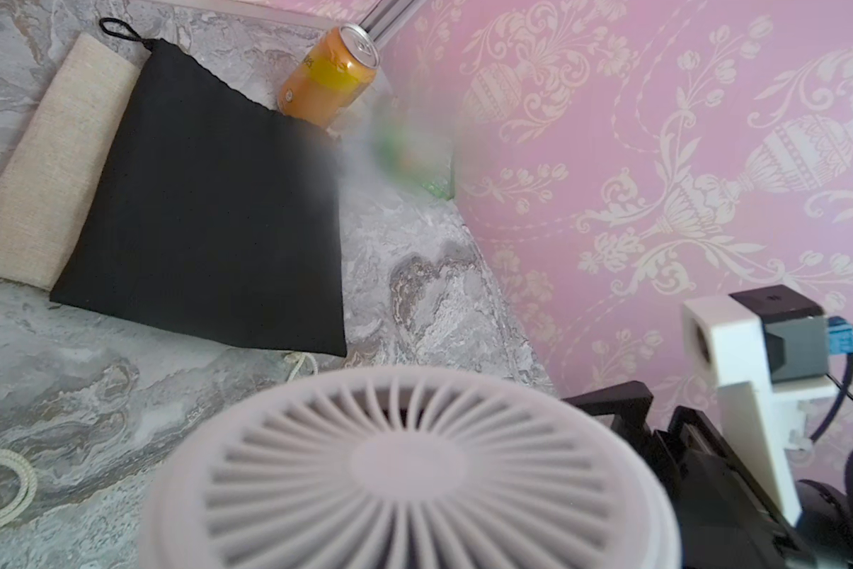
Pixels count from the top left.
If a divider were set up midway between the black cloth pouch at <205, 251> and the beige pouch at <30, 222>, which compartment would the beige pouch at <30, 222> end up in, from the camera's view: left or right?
left
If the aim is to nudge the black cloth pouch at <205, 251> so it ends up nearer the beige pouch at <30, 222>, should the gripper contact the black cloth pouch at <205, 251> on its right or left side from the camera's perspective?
right
